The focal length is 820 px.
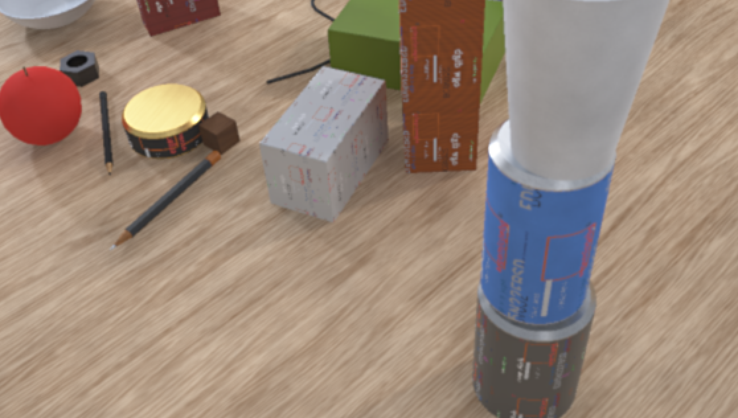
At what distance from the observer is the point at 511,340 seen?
0.51 meters

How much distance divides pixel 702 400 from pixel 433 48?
0.33 m

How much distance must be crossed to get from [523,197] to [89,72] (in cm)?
62.3

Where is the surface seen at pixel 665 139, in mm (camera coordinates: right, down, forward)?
(279, -65, 784)

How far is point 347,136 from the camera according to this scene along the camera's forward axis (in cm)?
70.5

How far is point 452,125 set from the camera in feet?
2.39

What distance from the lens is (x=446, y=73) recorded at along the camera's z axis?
689mm

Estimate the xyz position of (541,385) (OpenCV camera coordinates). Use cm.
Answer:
(11.2, 11.5, 54.0)

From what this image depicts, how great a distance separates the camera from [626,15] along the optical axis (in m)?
0.34

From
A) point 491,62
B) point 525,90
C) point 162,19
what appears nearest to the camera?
point 525,90

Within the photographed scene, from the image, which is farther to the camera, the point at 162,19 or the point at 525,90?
the point at 162,19

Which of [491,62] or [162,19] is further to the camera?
[162,19]

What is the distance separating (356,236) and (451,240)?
3.25 inches

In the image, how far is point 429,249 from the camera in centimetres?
70.3

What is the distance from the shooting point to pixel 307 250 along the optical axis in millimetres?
709

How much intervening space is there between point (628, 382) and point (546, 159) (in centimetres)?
26.2

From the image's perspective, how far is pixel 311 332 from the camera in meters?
0.65
